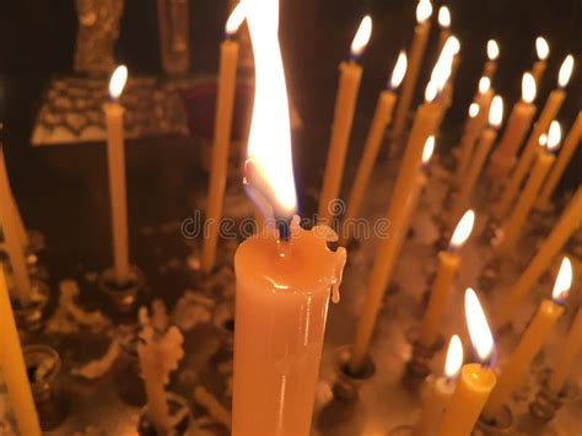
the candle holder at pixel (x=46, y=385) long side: 0.03 meters
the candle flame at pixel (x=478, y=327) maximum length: 0.02 meters
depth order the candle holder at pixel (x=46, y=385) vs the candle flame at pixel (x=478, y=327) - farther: The candle holder
